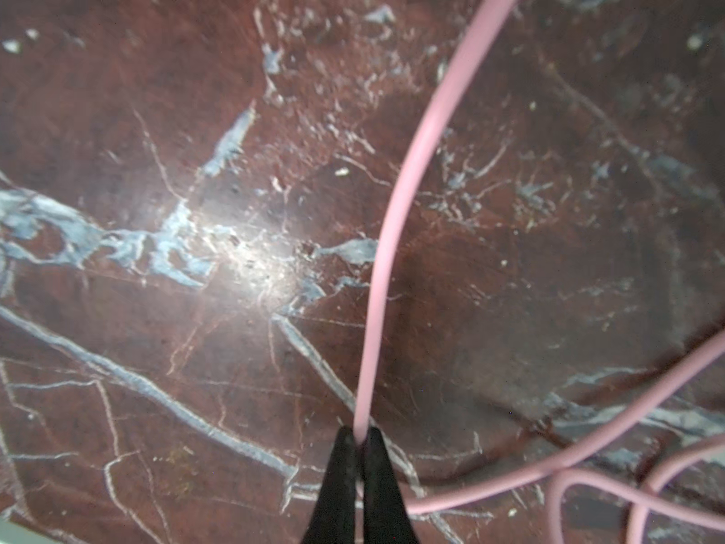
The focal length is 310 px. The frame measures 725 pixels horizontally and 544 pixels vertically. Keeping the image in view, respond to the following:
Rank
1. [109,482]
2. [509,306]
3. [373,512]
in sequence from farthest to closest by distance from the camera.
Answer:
[109,482] → [509,306] → [373,512]

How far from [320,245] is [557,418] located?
0.094m

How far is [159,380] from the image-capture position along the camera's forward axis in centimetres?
10.4

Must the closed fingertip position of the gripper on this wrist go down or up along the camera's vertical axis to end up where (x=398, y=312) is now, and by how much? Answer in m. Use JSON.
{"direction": "up", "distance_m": 0.037}

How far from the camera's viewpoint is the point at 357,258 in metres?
0.089

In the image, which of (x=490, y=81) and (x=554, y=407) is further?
(x=554, y=407)

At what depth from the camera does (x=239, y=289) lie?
9.3 centimetres

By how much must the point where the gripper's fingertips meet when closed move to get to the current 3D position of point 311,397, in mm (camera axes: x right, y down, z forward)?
(-14, -9, 9)

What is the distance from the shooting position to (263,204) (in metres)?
0.085

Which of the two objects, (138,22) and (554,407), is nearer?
(138,22)

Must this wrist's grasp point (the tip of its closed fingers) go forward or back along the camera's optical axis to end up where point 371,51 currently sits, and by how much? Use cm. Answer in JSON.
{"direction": "back", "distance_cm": 2.2}

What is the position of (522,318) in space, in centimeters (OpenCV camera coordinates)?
(4.8, 1.3, 9.3)

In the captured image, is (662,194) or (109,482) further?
(109,482)

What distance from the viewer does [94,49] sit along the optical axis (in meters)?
0.075

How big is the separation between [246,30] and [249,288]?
0.063m

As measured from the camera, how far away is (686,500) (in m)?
0.113

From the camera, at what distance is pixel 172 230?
0.289ft

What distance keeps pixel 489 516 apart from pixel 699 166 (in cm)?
12.4

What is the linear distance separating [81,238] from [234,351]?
5.5 centimetres

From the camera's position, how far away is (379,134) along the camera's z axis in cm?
7.9

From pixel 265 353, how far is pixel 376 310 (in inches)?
1.54

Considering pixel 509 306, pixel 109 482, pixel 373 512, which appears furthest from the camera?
pixel 109 482

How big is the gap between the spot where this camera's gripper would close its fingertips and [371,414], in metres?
0.012

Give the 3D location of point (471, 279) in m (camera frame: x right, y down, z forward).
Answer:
(0.032, 0.002, 0.090)

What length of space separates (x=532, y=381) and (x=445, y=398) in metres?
0.028

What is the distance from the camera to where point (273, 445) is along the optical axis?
0.111 m

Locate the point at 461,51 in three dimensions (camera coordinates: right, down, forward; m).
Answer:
(0.024, -0.050, 0.073)
